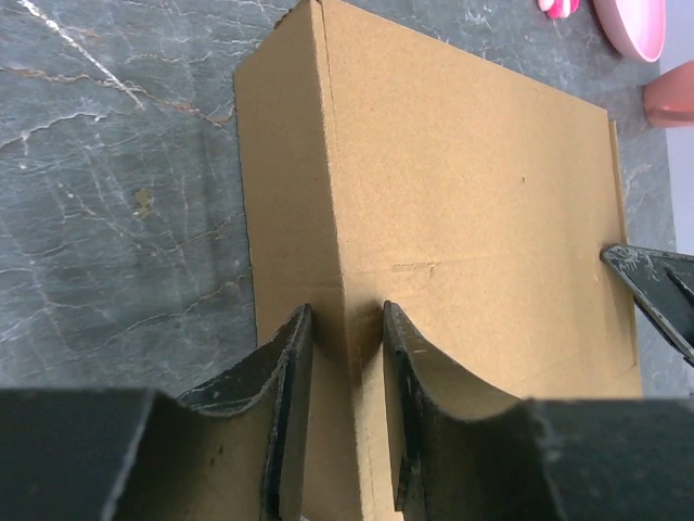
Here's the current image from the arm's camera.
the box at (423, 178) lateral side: right
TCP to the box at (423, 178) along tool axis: 5 centimeters
